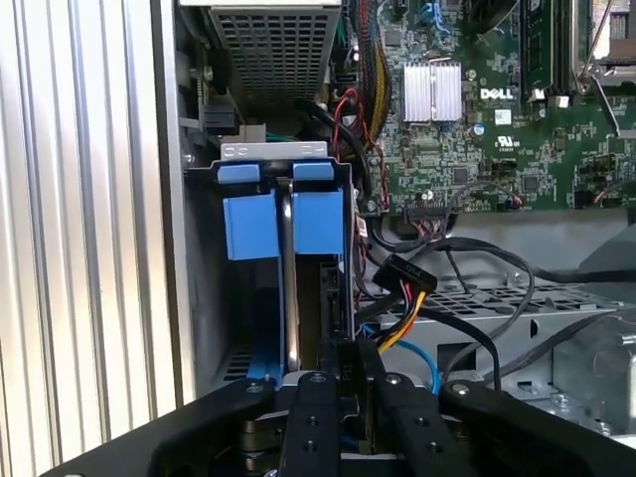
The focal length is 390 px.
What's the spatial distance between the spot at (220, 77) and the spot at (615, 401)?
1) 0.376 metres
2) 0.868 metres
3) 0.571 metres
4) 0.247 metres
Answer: 4
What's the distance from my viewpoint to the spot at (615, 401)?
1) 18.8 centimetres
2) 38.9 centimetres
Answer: 1
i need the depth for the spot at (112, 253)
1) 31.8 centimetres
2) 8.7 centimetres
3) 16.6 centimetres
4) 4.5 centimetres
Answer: 1
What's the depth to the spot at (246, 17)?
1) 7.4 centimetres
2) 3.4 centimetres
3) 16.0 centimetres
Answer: 3
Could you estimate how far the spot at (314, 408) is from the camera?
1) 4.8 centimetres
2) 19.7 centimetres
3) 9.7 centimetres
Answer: 3
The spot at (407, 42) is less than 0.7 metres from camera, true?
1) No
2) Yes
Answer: 2
